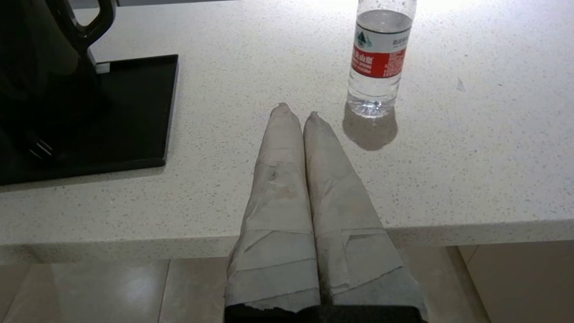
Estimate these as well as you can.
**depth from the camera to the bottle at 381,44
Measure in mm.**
Approximately 398 mm.

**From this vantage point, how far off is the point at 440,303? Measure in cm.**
Approximately 104.4 cm.

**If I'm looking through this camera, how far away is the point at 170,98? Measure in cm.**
Approximately 48.9 cm.

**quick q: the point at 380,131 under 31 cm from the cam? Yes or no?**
No.

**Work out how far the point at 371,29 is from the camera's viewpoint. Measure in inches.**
Approximately 15.5 in.

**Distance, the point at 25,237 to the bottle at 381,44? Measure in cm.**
Approximately 42.0 cm.

